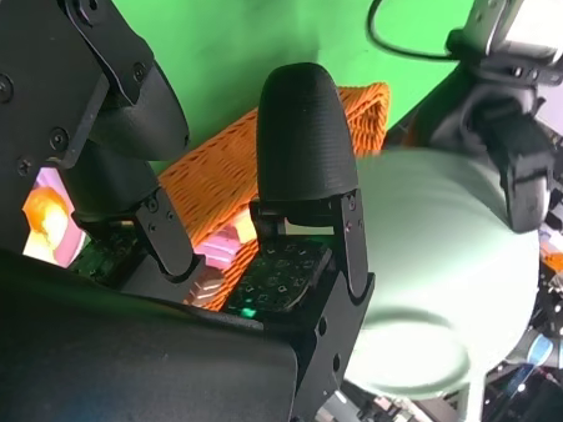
Report the point-to-point distance between the spot at pixel (447, 159) and the spot at pixel (53, 185). Measure in centimetres. Tell me briefly. 25.3 cm or so.
Which is the more distant of the spot at pixel (442, 74) and the spot at pixel (447, 159)? Tell me briefly. The spot at pixel (442, 74) sits farther back.
Compare the depth of the spot at pixel (175, 181) and the spot at pixel (53, 185); which is closer to the camera? Tell me briefly. Should be the spot at pixel (53, 185).
Say the depth of the spot at pixel (547, 46). Measure in centimetres. Tell me briefly. Its depth is about 30.1 cm.
distance camera the spot at pixel (538, 170)
Measure in centimetres. Tell me briefly. It's about 27.7 cm away.
Does the spot at pixel (432, 68) fall at a range of less than 29 cm from the camera? True or false? false
